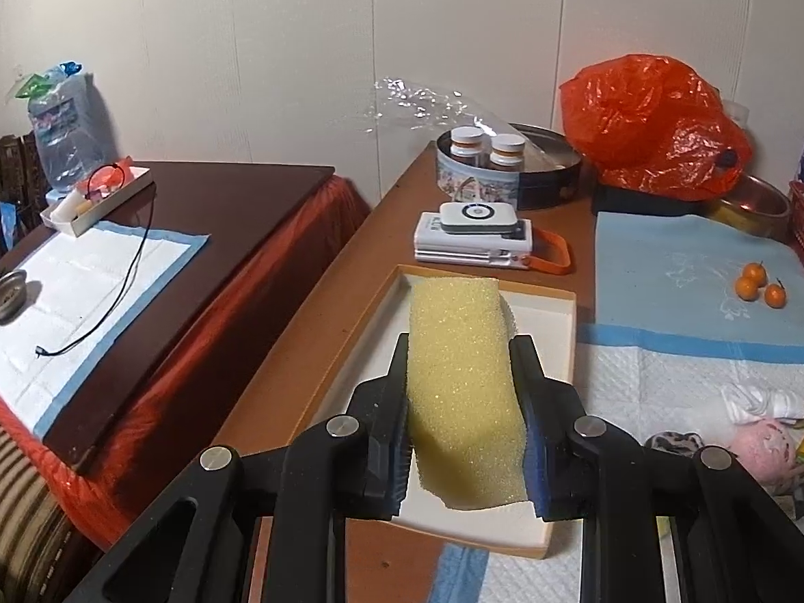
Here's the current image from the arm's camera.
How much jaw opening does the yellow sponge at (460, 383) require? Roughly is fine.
Just about 24mm.
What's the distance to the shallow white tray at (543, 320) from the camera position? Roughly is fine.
The shallow white tray at (543, 320) sits about 459mm away.
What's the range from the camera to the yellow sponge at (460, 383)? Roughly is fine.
91mm from the camera.
